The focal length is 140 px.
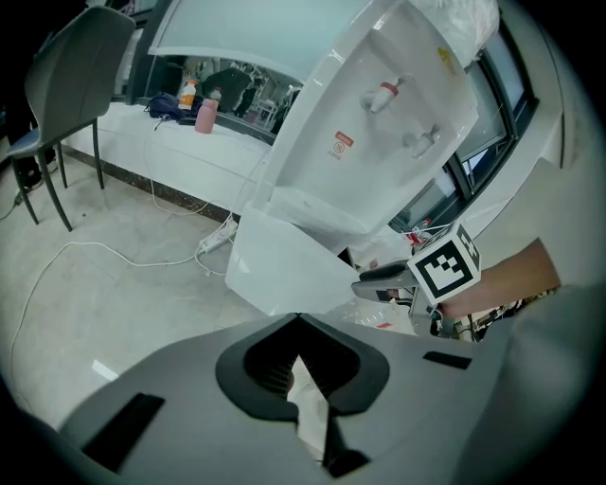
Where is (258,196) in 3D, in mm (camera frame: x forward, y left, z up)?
(244, 75, 82)

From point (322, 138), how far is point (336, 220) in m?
0.15

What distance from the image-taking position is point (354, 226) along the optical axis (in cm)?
29.9

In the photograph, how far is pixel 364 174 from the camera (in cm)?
25.1

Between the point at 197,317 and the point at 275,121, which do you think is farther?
the point at 275,121

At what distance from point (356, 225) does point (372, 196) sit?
7.4cm

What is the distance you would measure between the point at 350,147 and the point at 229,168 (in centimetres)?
49.0

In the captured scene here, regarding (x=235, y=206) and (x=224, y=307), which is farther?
(x=235, y=206)

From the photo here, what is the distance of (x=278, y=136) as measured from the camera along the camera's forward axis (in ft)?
0.58

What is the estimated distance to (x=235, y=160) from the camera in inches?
19.23

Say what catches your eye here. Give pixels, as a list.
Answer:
- white water dispenser (379, 133)
- white cabinet door (285, 274)

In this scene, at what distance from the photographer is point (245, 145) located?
1.698 feet

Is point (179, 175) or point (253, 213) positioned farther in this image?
point (179, 175)

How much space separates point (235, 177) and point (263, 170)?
1.336 ft

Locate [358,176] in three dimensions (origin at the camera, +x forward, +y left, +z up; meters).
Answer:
(0.254, -0.113, 0.129)

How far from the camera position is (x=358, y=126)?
7.40 inches

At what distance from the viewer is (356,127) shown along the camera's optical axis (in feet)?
0.62

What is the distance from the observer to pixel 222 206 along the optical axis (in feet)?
2.01
